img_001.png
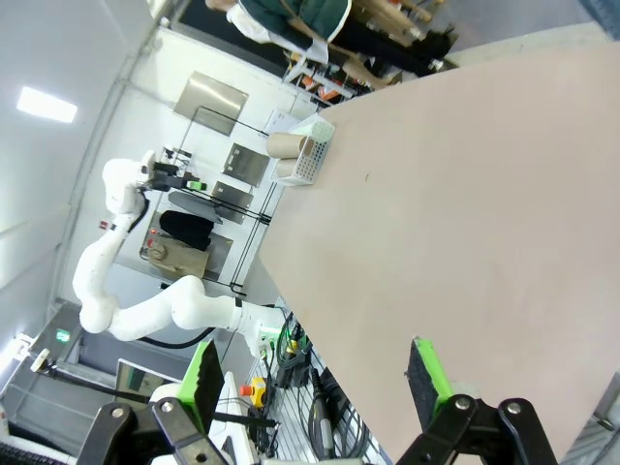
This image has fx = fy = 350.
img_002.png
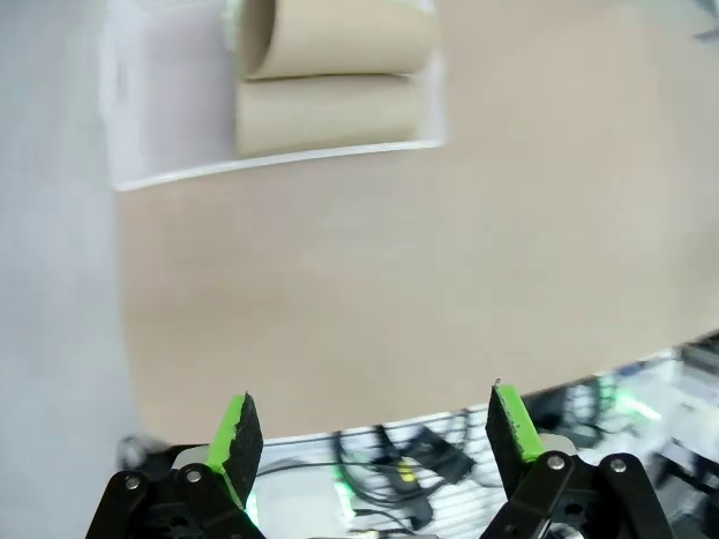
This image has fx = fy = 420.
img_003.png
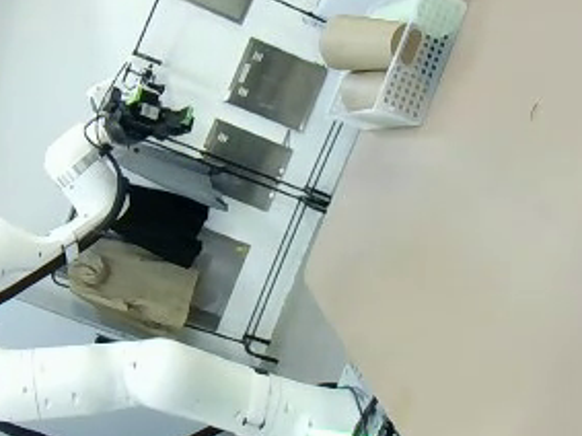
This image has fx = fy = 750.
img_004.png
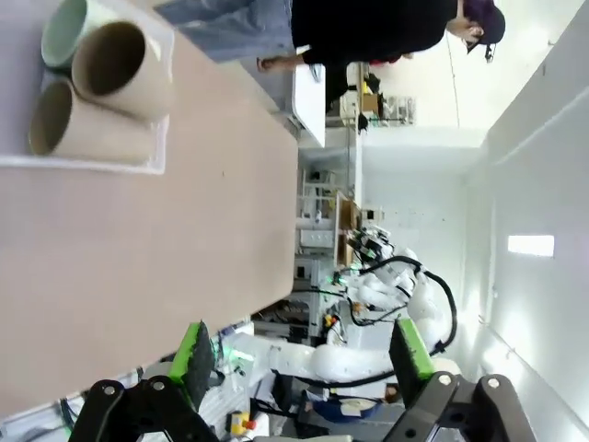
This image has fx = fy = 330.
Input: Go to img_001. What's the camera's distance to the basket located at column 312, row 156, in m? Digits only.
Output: 0.99
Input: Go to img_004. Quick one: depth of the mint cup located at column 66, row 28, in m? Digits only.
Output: 0.28
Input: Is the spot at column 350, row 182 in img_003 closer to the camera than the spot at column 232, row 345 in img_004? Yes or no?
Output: no
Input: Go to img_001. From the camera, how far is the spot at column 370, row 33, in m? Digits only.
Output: 1.92
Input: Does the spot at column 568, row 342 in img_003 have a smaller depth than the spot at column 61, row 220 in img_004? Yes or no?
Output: no
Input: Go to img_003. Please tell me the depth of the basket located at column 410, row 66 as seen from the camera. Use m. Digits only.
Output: 0.99
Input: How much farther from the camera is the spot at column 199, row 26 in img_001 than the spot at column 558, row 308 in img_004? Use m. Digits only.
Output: 1.78
